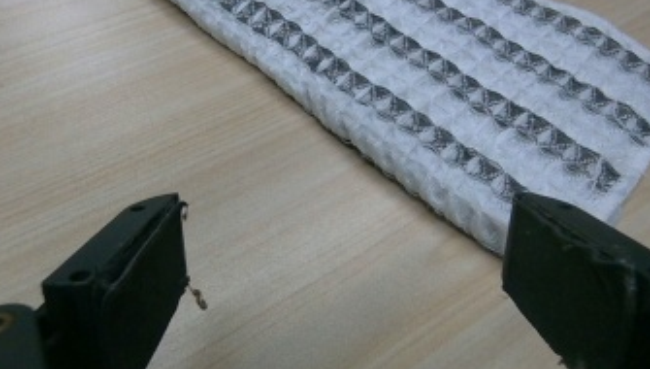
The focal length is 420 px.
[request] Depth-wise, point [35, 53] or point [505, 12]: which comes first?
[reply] Point [35, 53].
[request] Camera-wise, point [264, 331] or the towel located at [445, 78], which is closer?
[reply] Point [264, 331].
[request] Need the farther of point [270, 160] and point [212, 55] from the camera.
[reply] Point [212, 55].
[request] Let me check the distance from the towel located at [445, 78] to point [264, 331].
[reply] 12.4 cm.
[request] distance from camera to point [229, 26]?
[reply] 18.0 cm.
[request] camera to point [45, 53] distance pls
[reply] 16.7 cm.
